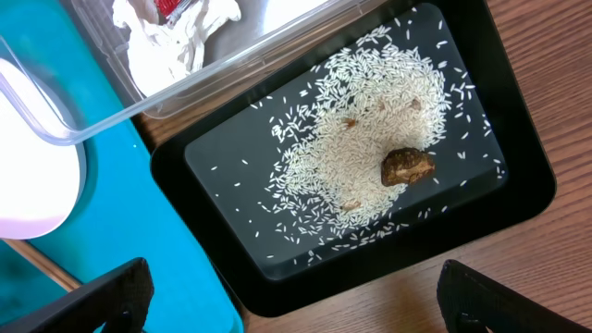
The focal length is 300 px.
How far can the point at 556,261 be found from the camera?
27.1cm

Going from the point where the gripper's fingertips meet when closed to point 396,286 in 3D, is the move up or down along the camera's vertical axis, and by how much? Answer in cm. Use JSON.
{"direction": "down", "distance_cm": 8.6}

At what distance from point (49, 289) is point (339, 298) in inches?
13.49

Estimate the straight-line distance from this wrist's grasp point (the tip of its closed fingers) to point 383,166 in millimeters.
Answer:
170

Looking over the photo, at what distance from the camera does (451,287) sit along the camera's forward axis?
8.7 centimetres

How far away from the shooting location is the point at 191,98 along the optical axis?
266 mm

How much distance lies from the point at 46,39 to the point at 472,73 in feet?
1.195

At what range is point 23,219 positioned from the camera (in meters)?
0.315

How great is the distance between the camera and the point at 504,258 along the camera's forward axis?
276mm

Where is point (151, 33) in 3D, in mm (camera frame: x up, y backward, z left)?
(92, -207, 99)

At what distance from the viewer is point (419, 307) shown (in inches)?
11.90

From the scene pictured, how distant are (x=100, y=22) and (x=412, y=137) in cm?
28.1

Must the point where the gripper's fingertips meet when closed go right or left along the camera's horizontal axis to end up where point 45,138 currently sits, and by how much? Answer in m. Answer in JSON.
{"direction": "left", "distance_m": 0.146}

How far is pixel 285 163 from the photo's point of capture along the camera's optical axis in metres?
0.272

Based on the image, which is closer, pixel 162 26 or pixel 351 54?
pixel 162 26

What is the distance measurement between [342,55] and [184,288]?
289 millimetres

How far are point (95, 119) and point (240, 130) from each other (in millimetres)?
142

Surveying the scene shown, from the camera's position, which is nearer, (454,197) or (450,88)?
(450,88)

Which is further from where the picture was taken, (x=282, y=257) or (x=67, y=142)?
(x=282, y=257)

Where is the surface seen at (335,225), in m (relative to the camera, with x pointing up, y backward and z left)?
(-0.057, -0.285, -0.040)

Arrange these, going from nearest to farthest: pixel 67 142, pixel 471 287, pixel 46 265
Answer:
1. pixel 471 287
2. pixel 67 142
3. pixel 46 265

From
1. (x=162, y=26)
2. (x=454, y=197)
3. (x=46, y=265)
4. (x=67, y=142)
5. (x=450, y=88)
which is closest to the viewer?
(x=67, y=142)

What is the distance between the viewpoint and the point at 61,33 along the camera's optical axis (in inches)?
10.36

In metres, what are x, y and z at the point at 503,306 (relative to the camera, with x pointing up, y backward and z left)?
(-0.032, -0.066, -0.047)

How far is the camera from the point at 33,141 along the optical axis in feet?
0.952

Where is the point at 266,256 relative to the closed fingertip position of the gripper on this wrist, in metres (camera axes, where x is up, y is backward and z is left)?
(-0.058, -0.210, 0.027)

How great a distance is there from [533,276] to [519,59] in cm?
19.8
